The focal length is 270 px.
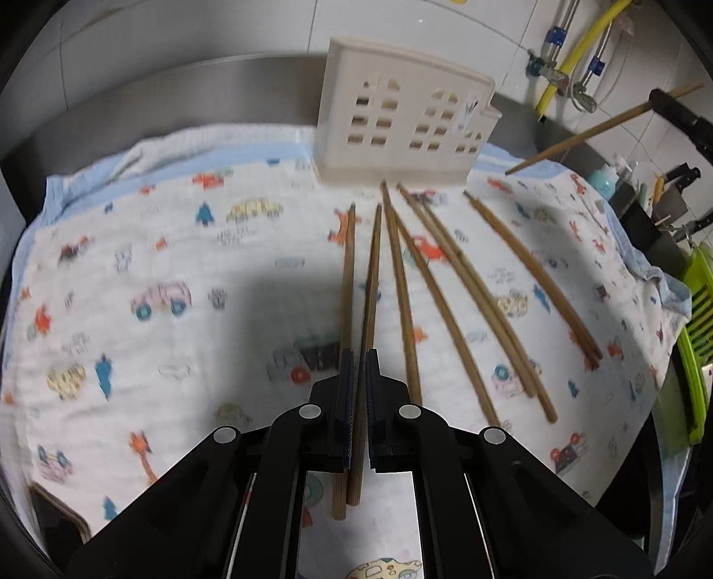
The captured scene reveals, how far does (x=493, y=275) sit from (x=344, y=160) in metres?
0.18

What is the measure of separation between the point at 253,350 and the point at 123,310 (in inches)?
4.39

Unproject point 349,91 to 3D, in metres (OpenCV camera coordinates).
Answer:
(-0.008, -0.157, 0.179)

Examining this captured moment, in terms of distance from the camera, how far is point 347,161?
0.24m

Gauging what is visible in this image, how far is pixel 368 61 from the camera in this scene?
156 mm

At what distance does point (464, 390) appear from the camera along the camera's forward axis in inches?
6.69

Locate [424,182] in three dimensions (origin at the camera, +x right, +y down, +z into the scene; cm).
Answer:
(7.3, -11.9, 28.9)

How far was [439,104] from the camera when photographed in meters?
0.20

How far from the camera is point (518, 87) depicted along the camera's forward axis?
13.30 inches

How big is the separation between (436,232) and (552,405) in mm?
189

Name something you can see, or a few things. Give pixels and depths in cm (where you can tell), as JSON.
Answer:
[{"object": "printed cloth", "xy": [178, 250], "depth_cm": 18.4}, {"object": "cream slotted utensil holder", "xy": [401, 129], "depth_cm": 22.1}, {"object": "green rack", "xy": [695, 339]}]

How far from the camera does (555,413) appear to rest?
0.539 ft

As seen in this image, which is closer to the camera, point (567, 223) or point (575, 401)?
point (575, 401)

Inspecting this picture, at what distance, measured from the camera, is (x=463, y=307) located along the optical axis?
209mm

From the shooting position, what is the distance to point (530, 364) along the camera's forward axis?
0.18 m

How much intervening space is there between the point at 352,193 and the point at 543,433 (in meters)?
0.28

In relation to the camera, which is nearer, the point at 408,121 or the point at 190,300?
the point at 190,300

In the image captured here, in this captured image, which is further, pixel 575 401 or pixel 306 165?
pixel 306 165
